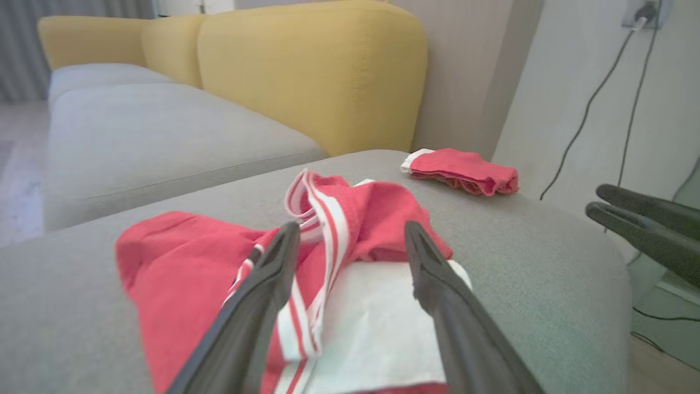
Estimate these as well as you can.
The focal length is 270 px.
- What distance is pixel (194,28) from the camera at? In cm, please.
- 128.6 centimeters
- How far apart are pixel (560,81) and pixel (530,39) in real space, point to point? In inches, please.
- 5.6 inches
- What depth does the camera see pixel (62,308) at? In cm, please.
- 18.0 centimeters
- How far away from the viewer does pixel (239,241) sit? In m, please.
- 0.213 meters
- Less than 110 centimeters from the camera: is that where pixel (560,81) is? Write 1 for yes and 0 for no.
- 1
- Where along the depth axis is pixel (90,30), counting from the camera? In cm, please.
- 177.4 centimeters
